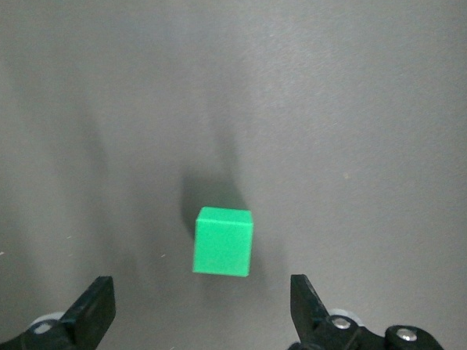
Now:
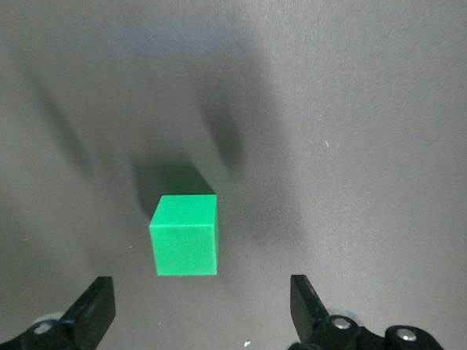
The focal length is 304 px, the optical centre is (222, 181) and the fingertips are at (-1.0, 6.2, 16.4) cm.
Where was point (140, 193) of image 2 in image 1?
[184, 203]
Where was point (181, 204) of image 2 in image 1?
[222, 211]
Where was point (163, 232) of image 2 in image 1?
[207, 227]
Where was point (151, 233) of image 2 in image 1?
[196, 227]
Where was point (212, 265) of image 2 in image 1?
[245, 265]
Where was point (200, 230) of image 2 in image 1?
[240, 229]
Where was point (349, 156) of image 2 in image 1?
[363, 187]
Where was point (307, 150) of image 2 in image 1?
[328, 179]
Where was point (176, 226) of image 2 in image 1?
[220, 223]
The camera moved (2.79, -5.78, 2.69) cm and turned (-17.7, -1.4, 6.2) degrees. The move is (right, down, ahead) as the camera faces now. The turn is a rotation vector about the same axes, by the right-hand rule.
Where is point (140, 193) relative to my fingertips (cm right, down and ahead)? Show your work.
In image 1: (184, 203)
Lens distortion: small
Corrected for the turn = (184, 203) rotated by (17.7, 1.4, -6.2) degrees = (188, 112)
Shift in y = 112 − 193 = -81 px
Pixels from centre = 112 − 181 = -69 px
Depth = (focal length × move down − pixels from centre × move ahead) / shift = (304 × (-5.78) − (-69) × 2.69) / (-81) = (-1757.12 − (-185.61)) / (-81) = -1571.51 / (-81) = 19.4 cm
Right of the camera = (x − centre x) × depth / focal length = (140 − 222) × 19.4 / 304 = -5.2 cm
Down from the camera = (y − centre y) × depth / focal length = (193 − 181) × 19.4 / 304 = 0.8 cm
From the fingertips = (right, down, depth) − fingertips = (-5.2, 0.8, 19.4) − (-1.0, 6.2, 16.4) = (-4.2, -5.4, 3.0) cm
If I closed now, would that point be between the fingertips? no
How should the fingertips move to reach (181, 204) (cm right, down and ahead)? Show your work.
In image 1: (222, 211)
Lens distortion: small
Corrected for the turn = (222, 211) rotated by (17.7, 1.4, -6.2) degrees = (228, 116)
Shift in y = 116 − 204 = -88 px
Pixels from centre = 116 − 181 = -65 px
Depth = (focal length × move down − pixels from centre × move ahead) / shift = (304 × (-5.78) − (-65) × 2.69) / (-88) = (-1757.12 − (-174.85)) / (-88) = -1582.27 / (-88) = 18.0 cm
Right of the camera = (x − centre x) × depth / focal length = (181 − 222) × 18.0 / 304 = -2.4 cm
Down from the camera = (y − centre y) × depth / focal length = (204 − 181) × 18.0 / 304 = 1.4 cm
From the fingertips = (right, down, depth) − fingertips = (-2.4, 1.4, 18.0) − (-1.0, 6.2, 16.4) = (-1.4, -4.8, 1.6) cm
If I closed now, would that point be between the fingertips? no
